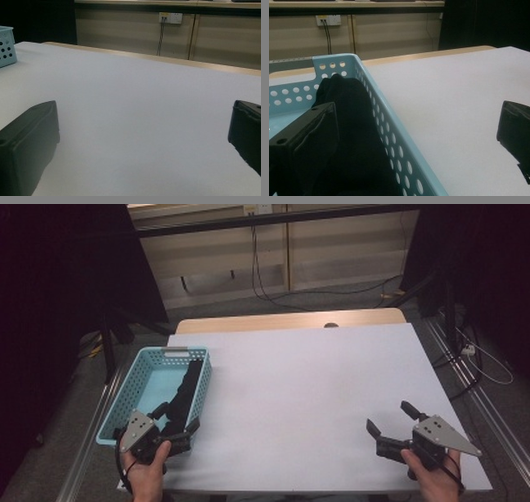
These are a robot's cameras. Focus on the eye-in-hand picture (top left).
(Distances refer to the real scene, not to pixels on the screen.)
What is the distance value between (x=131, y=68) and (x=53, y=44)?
0.417 meters

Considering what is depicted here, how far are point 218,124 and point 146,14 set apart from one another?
4.620 feet

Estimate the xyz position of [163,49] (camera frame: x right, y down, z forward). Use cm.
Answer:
(27.1, -40.7, 157.8)

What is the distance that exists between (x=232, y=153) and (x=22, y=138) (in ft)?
0.729

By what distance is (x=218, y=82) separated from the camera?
0.372m

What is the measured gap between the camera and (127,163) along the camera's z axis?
0.205 m

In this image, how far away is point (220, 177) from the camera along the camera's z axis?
0.625 ft

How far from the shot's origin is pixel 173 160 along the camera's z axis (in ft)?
0.682

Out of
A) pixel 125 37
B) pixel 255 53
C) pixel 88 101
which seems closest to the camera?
pixel 88 101

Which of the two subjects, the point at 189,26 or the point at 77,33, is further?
the point at 77,33

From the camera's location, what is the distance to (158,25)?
4.914ft

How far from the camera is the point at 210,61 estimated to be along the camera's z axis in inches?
59.57

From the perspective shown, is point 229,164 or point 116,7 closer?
point 229,164

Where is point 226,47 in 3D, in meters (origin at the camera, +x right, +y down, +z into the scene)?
(0.723, -0.380, 1.426)

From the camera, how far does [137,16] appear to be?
1517 millimetres

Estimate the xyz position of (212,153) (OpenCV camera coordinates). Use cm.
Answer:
(9.3, 6.3, 21.7)

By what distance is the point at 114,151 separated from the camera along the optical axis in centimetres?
22.0

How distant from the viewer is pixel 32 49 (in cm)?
57.4

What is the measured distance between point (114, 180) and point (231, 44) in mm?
1515

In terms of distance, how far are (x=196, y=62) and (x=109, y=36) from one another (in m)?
1.290

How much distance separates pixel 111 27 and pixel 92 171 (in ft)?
5.251

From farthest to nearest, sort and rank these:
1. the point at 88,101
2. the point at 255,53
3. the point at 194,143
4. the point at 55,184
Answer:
the point at 255,53, the point at 88,101, the point at 194,143, the point at 55,184

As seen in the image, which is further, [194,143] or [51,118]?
[194,143]
